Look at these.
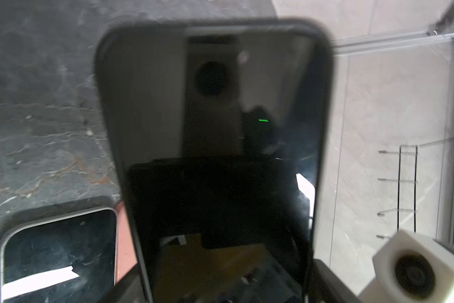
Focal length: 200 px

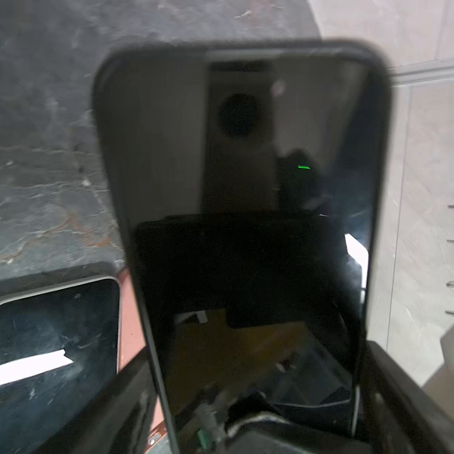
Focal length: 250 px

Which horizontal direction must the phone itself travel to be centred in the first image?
right

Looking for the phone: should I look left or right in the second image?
left

